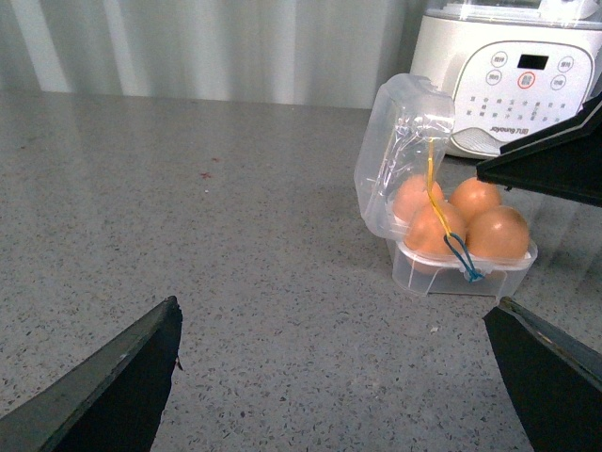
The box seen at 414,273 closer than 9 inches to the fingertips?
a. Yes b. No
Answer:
a. Yes
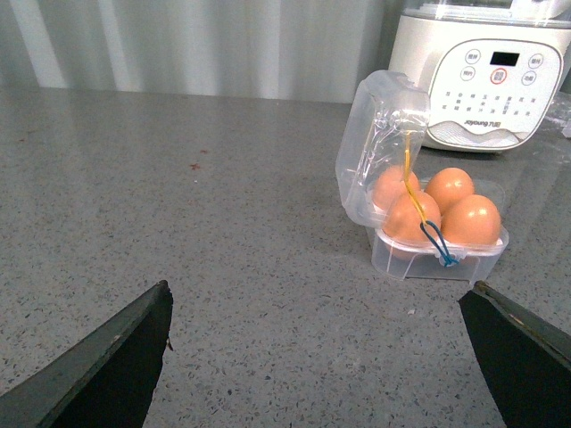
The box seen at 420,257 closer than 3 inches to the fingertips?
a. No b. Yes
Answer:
a. No
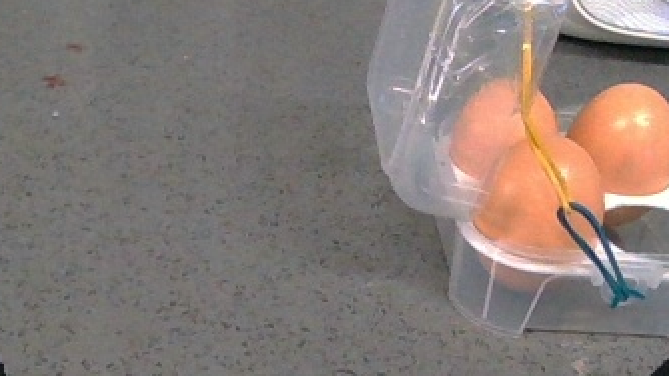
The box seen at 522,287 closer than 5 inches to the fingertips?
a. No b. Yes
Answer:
a. No
